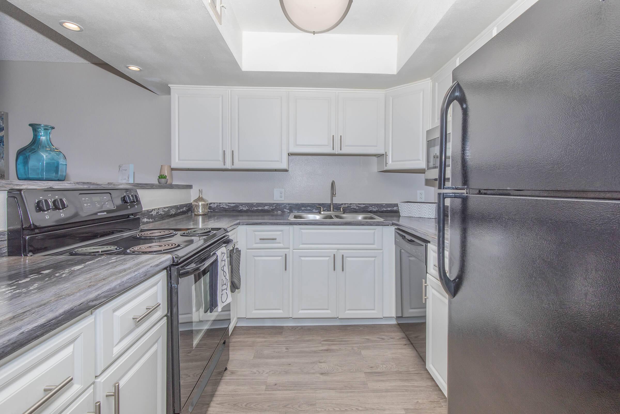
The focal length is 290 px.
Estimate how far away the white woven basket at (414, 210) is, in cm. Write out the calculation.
Endpoints: (398, 208), (436, 210)
Actual span ≈ 33.9 cm
Span in the image = √((436 − 398)² + (210 − 208)²) = 38 px
Depth = focal length × actual span ÷ span in the image = 290 × 33.9 ÷ 38 = 258.7 cm
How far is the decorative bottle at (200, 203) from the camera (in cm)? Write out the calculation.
Endpoints: (199, 189), (202, 214)
Actual span ≈ 24.7 cm
Span in the image = √((202 − 199)² + (214 − 189)²) = 25 px
Depth = focal length × actual span ÷ span in the image = 290 × 24.7 ÷ 25 = 286.5 cm
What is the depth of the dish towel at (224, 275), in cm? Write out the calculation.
Endpoints: (223, 247), (224, 305)
Actual span ≈ 32.3 cm
Span in the image = √((224 − 223)² + (305 − 247)²) = 58 px
Depth = focal length × actual span ÷ span in the image = 290 × 32.3 ÷ 58 = 161.5 cm
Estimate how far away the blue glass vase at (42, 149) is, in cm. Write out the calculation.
Endpoints: (40, 123), (40, 180)
Actual span ≈ 26.1 cm
Span in the image = 180 − 123 = 57 px
Depth = focal length × actual span ÷ span in the image = 290 × 26.1 ÷ 57 = 132.8 cm
